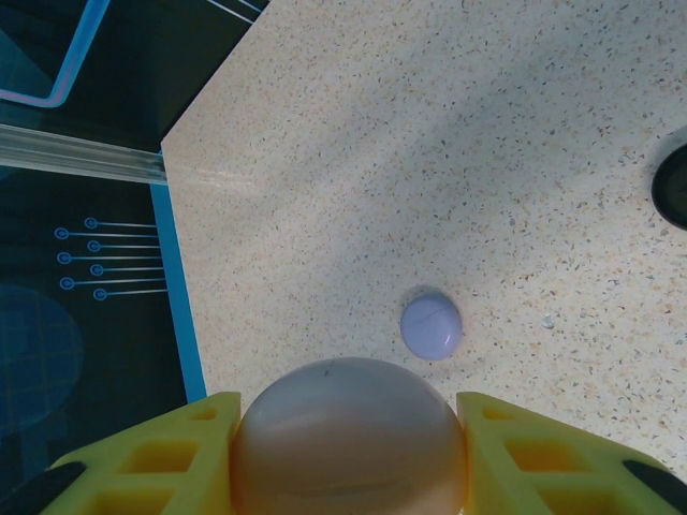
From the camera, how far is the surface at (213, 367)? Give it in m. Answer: 0.56 metres
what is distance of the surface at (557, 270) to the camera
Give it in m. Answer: 0.27 metres
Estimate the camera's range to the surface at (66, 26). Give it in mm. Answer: 446 millimetres
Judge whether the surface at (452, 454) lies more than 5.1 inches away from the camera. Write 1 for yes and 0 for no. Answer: 0
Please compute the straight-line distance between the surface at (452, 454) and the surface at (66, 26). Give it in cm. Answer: 57 centimetres
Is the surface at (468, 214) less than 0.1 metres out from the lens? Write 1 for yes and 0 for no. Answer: 0
